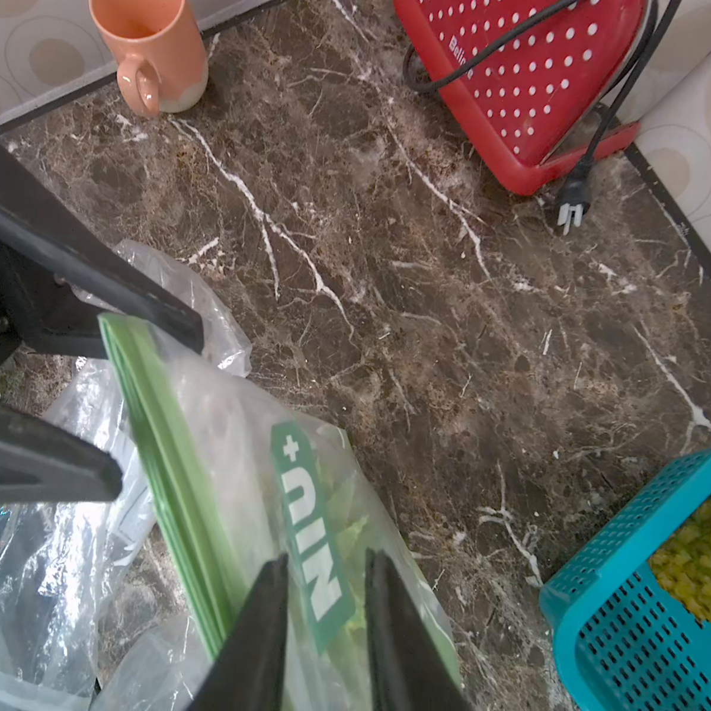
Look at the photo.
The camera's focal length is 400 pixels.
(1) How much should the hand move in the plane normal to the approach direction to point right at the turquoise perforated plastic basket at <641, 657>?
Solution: Right: 28.1 centimetres, down: 29.7 centimetres
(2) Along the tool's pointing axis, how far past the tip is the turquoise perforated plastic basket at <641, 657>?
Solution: Roughly 14.4 centimetres
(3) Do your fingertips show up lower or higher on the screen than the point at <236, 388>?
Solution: Lower
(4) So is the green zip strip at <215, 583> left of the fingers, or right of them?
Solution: Left
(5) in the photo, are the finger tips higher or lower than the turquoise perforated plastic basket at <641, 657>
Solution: Higher
